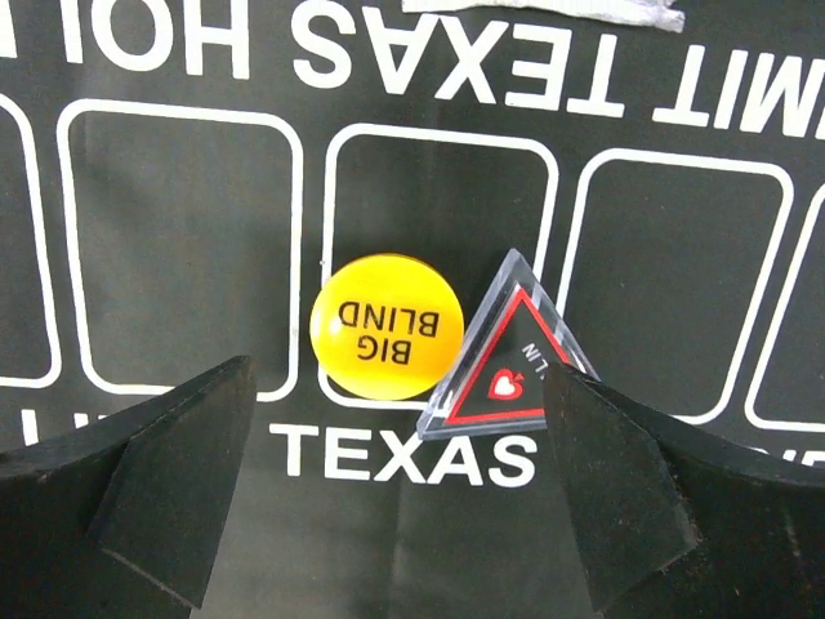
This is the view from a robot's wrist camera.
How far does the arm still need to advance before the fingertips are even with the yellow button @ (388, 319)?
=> 0.020 m
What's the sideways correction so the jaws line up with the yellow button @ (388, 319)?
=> 0.004 m left
